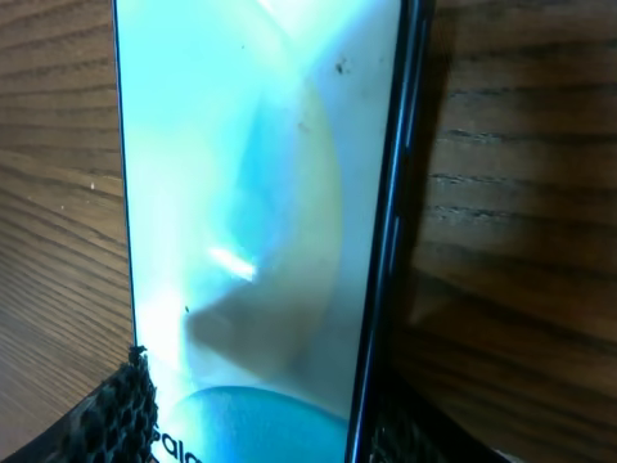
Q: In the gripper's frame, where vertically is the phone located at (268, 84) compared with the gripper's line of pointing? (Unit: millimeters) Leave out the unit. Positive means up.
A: 63
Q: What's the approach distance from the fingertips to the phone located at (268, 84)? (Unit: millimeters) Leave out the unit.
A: 13
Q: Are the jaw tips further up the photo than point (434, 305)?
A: no
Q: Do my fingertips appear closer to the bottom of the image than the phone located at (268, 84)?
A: yes
